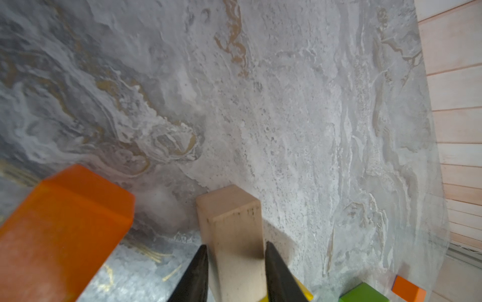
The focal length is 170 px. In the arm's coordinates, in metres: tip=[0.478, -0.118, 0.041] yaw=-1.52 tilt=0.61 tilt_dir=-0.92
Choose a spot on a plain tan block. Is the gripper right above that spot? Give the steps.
Plain tan block: pixel (232, 230)
Spot straight below the gripper: (236, 250)
Offset right in the picture ~ -0.006 m
Offset up in the picture ~ 0.016 m
Picture right, in the arm's axes = (cos(yaw), sin(yaw)) = (cos(-1.52), sin(-1.52)) = (0.051, -0.999)
Picture up, in the arm's axes = (-sin(yaw), cos(yaw)) = (0.999, 0.051)
Move = offset right * picture right + offset up * picture up = -0.006 * (0.051, -0.999) + 0.016 * (0.999, 0.051) = (0.016, 0.007) m
Goal = tip + move = (0.478, -0.118) + (0.016, 0.007) = (0.494, -0.111) m
Length of the move = sqrt(0.016**2 + 0.007**2) = 0.017 m
Lined up (within 0.02 m)? 0.017 < 0.02, so yes
